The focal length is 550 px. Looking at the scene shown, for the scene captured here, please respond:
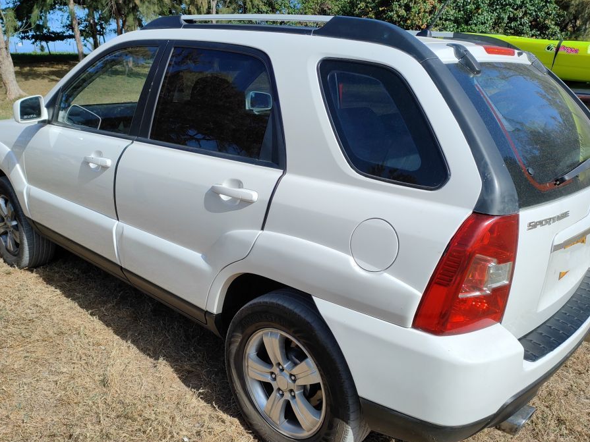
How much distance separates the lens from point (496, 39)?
110 inches

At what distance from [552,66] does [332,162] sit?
389 cm

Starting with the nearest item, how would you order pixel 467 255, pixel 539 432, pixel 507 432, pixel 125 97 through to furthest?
pixel 467 255
pixel 507 432
pixel 539 432
pixel 125 97

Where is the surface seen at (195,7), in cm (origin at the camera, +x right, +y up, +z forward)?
(-474, 1017, 2606)

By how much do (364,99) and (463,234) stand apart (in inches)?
26.7

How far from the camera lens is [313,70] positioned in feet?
7.54

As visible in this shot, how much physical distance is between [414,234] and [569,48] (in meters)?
4.26

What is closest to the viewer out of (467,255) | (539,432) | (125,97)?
(467,255)

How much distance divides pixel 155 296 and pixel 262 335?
87cm

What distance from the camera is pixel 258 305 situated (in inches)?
93.8

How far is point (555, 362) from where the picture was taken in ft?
7.27

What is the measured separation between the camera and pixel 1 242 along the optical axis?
15.2 ft

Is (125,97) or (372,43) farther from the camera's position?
(125,97)

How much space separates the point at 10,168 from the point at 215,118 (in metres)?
2.17

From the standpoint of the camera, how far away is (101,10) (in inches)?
1134

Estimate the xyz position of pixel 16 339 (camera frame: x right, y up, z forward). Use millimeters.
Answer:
(-1771, -755, 3498)

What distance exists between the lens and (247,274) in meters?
2.54

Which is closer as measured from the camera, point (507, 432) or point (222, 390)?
point (507, 432)

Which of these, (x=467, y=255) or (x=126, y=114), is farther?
(x=126, y=114)

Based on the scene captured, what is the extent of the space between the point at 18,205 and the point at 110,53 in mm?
1513

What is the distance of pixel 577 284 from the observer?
2607 mm

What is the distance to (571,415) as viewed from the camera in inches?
115

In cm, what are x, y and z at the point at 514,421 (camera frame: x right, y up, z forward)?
(85, -78, 216)
